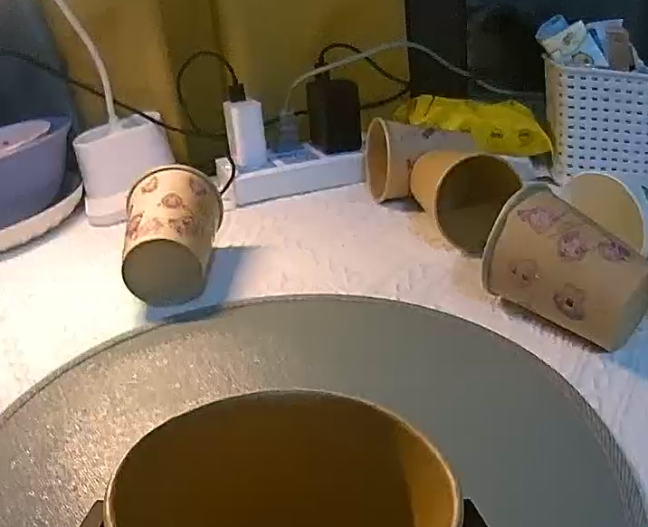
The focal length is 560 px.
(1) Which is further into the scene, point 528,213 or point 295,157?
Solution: point 295,157
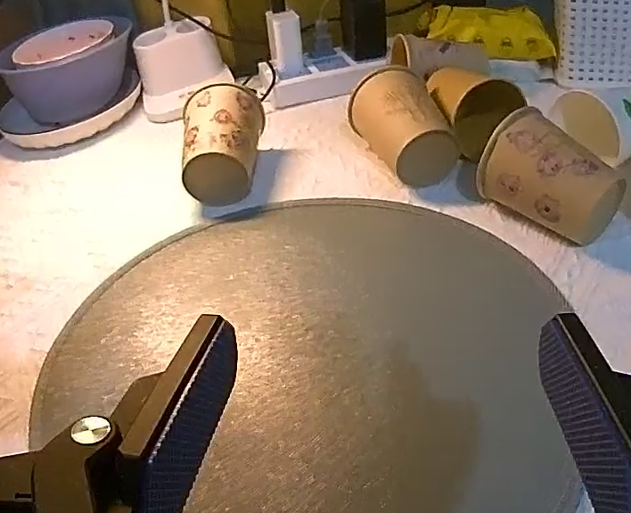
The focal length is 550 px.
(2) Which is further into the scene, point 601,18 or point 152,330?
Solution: point 601,18
